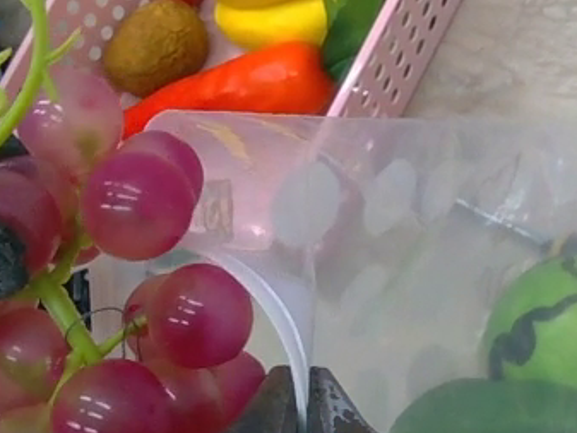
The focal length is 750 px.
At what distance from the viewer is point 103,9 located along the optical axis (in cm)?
46.3

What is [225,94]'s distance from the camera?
41.7cm

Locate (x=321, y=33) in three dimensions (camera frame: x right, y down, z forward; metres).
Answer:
(0.018, -0.102, 0.410)

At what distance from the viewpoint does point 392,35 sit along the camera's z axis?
1.148ft

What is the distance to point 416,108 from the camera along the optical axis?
409 millimetres

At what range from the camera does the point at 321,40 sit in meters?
0.413

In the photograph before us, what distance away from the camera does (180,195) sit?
12.4 cm

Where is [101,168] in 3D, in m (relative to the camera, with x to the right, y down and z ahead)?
(-0.030, -0.008, 0.121)

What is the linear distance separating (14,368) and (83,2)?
1.219ft

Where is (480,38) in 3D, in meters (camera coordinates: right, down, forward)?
(0.106, -0.099, 0.405)

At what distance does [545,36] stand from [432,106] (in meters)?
0.070

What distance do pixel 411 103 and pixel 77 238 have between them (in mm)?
310

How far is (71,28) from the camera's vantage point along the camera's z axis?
0.450 m

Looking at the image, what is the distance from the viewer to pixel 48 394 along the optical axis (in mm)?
124

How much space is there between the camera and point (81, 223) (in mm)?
123
